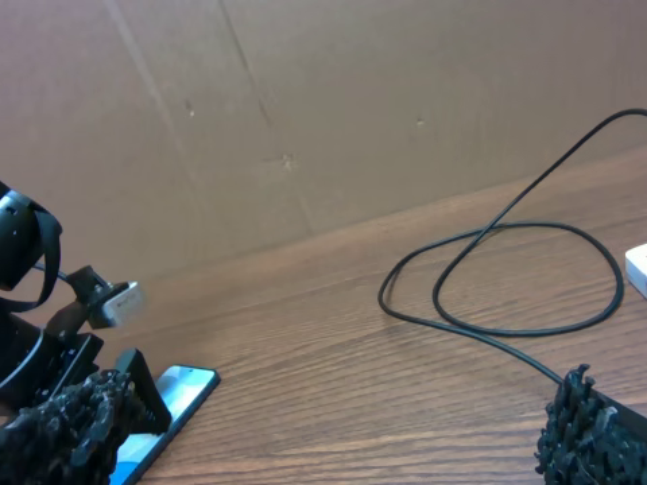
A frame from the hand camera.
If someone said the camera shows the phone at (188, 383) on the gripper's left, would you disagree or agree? agree
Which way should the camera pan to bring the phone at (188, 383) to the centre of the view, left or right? left
